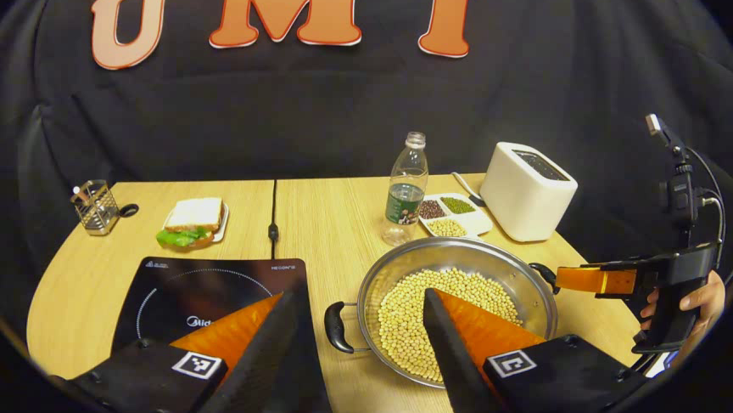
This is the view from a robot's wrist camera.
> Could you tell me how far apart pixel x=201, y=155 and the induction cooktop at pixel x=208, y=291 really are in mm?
487
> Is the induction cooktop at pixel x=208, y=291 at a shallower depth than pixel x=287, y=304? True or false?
false
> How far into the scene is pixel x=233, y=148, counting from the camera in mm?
629
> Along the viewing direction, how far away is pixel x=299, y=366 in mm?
252
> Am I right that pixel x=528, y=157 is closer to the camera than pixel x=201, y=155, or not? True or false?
true
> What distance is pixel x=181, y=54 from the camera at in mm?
424
